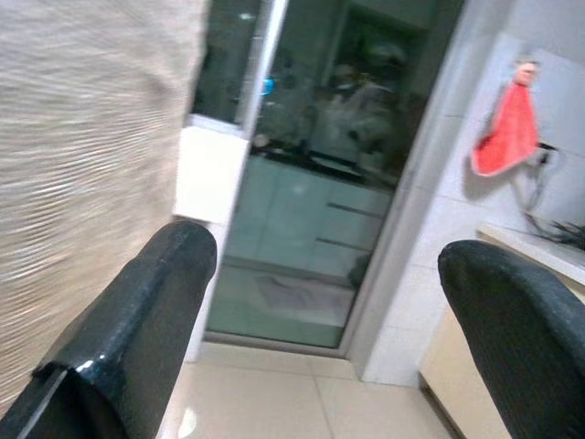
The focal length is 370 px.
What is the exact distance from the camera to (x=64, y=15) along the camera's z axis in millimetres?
111

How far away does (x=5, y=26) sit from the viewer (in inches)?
3.58

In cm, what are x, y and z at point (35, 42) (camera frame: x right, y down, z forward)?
(-7.2, -5.1, 10.1)

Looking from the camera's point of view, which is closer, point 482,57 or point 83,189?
point 83,189

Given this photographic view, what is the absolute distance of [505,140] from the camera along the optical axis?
1075 millimetres

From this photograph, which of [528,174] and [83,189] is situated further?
[528,174]

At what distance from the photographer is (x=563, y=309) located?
0.214 ft

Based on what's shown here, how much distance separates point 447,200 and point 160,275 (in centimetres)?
121.7

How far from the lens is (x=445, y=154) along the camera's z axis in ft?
3.73

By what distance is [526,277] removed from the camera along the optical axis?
73 millimetres

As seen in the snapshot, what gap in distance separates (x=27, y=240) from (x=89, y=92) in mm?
56

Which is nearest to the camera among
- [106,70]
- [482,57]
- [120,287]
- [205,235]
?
[120,287]

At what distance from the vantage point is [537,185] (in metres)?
1.19

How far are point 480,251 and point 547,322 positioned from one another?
2.6 centimetres

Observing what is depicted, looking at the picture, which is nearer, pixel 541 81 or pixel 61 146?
pixel 61 146

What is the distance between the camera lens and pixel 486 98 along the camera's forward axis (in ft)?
3.49

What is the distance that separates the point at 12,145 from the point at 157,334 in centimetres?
7.4

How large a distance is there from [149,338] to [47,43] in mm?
96

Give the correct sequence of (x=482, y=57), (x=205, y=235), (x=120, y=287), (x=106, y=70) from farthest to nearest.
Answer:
(x=482, y=57) > (x=106, y=70) > (x=205, y=235) > (x=120, y=287)

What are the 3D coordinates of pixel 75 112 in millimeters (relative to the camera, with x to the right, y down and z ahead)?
(-76, -39, 126)

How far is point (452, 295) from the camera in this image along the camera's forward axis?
96 millimetres

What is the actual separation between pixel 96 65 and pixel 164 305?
0.11m

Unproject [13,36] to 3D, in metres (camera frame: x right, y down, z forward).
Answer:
(-0.072, -0.048, 0.094)
